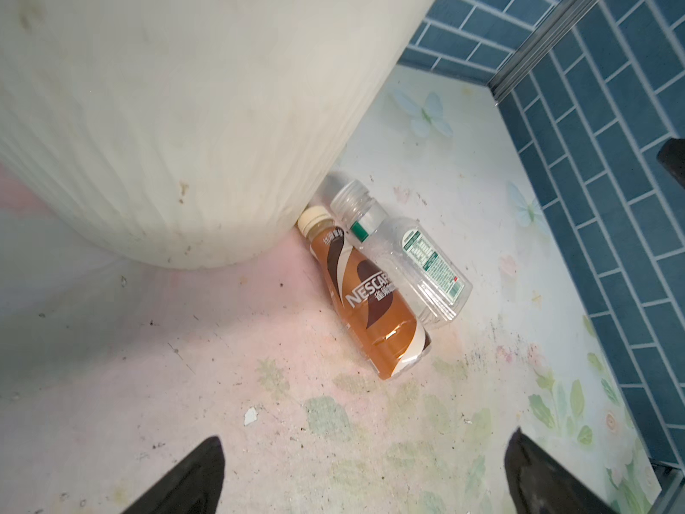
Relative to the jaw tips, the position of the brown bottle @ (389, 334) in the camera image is higher.
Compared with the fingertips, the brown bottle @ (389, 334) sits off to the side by 2.4 cm to the right.
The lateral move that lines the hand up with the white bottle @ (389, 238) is 2.8 cm to the right.
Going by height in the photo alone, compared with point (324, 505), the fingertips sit higher.
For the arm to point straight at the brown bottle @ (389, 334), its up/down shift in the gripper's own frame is 5.8 cm down.
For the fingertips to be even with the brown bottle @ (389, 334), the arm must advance 13.4 cm.
